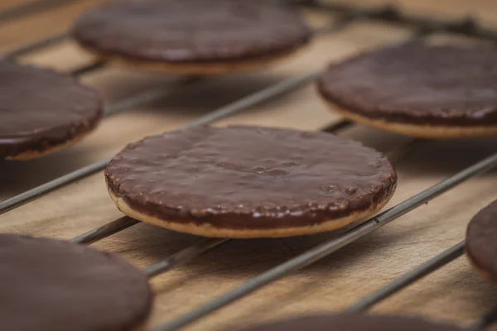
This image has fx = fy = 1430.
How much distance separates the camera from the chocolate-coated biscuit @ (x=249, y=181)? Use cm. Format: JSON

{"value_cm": 36.6}

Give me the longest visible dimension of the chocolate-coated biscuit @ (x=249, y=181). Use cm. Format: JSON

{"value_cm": 7.4}

